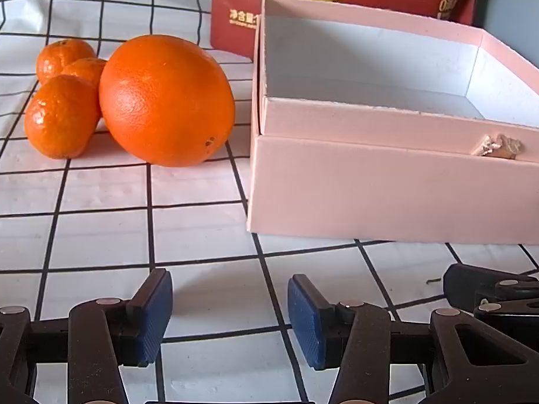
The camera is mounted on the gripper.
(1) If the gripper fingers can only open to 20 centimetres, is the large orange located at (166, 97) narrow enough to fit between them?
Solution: yes
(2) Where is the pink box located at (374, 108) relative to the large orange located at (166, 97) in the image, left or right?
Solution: right
